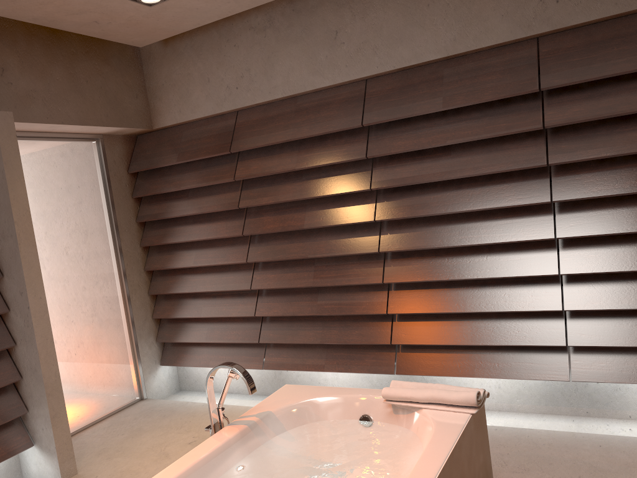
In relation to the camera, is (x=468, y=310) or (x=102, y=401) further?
(x=102, y=401)

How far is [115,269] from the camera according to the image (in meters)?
4.07

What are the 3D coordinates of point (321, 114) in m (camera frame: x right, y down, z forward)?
(0.02, -0.77, 3.44)

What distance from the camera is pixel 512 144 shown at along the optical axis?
293 centimetres

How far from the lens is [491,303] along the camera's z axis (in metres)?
3.05

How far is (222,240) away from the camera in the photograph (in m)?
3.97

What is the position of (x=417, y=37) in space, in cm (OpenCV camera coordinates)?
(56, -114, 310)

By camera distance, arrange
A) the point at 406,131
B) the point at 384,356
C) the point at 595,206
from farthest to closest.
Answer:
the point at 384,356 → the point at 406,131 → the point at 595,206

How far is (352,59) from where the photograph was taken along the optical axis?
330 cm

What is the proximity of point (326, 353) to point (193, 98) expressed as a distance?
6.58ft

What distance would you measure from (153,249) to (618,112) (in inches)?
128

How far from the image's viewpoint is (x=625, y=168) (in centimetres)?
270

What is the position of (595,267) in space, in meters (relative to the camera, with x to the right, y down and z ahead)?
(1.39, 0.15, 2.77)

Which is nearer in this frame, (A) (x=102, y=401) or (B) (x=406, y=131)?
(B) (x=406, y=131)

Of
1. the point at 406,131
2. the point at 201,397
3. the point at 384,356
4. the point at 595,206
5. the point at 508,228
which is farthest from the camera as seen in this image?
the point at 201,397

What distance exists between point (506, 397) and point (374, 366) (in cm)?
80

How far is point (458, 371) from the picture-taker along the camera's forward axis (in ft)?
10.5

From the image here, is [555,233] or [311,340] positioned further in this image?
[311,340]

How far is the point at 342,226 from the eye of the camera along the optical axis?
11.5ft

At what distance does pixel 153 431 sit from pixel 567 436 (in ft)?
7.95

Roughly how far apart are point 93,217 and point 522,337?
116 inches

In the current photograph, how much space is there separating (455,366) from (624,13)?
79.5 inches

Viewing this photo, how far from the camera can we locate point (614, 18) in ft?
8.92
